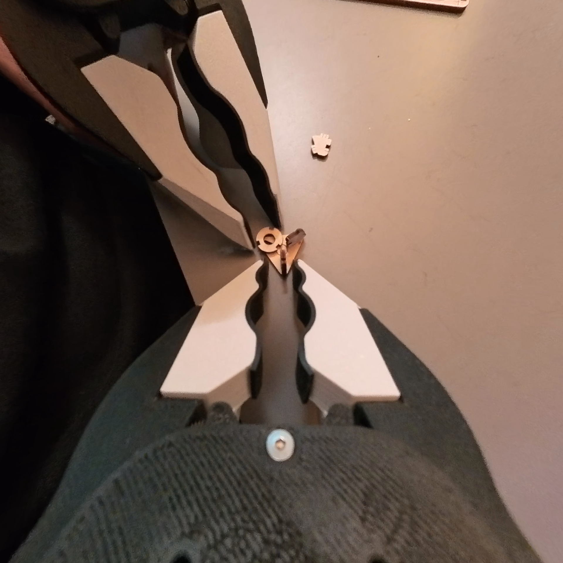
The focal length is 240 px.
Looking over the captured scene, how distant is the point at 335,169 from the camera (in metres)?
0.17

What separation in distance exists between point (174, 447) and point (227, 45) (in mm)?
156

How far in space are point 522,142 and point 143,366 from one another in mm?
257

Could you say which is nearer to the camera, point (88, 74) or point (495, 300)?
point (88, 74)

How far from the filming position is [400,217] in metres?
0.16

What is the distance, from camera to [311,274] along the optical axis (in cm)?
11.6

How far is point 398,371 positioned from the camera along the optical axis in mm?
69

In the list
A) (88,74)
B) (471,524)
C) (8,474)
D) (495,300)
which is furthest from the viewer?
(495,300)

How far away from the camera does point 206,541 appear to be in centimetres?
3.8

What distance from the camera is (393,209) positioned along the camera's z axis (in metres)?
0.16

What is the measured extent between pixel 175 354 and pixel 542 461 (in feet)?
0.67

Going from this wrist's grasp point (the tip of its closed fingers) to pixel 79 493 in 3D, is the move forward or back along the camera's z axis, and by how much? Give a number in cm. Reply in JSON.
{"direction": "back", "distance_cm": 10.6}

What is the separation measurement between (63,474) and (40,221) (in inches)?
5.48

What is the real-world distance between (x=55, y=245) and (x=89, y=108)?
0.296 feet

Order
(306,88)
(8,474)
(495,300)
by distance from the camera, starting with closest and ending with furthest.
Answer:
(8,474), (495,300), (306,88)

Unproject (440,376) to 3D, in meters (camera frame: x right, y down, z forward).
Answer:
(0.096, 0.057, 0.142)

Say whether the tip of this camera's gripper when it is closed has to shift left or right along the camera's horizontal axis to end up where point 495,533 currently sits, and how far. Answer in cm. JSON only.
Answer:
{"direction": "right", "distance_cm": 3.8}

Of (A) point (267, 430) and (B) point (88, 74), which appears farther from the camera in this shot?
(B) point (88, 74)

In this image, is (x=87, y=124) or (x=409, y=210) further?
(x=409, y=210)

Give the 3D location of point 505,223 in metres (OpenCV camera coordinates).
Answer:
(0.146, -0.038, 0.154)

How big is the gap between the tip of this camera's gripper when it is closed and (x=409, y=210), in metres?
0.09

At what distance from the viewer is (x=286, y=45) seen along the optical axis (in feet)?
0.60

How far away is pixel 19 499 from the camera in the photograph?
0.381ft

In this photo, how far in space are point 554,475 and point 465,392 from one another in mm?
60

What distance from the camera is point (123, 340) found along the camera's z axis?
0.15 meters

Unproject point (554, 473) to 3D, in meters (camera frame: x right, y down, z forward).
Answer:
(0.152, 0.107, 0.131)

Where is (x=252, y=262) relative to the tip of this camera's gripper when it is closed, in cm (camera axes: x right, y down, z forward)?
(-2.0, 0.2, 0.6)
